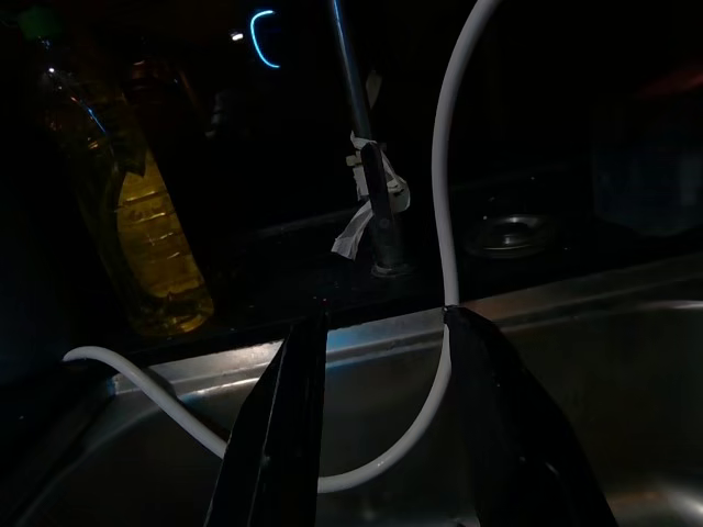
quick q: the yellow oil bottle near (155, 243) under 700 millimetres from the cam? yes
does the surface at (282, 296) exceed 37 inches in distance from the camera no
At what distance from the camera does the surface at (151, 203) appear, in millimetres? The surface at (151, 203) sits about 366 millimetres away.
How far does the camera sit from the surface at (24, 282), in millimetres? That's 359 millimetres.
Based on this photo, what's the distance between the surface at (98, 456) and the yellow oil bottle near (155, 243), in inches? Estimated: 6.6 inches.
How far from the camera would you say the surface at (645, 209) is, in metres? 0.346 metres from the camera.
